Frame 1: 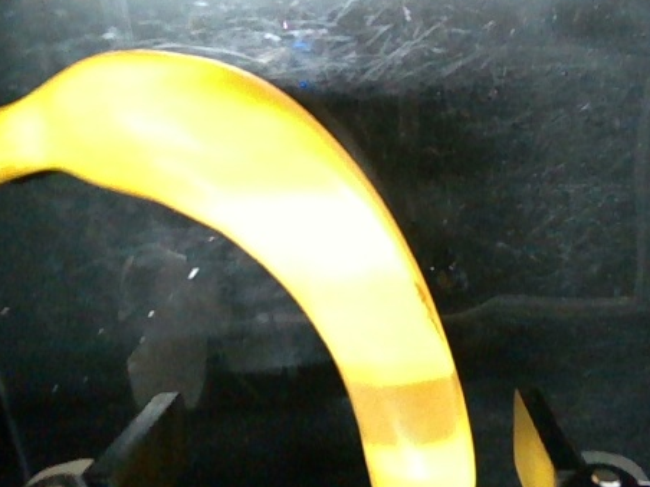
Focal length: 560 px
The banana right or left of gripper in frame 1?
left

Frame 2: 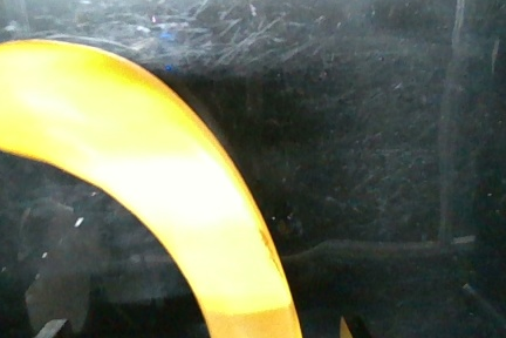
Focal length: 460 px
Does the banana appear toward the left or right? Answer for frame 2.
left

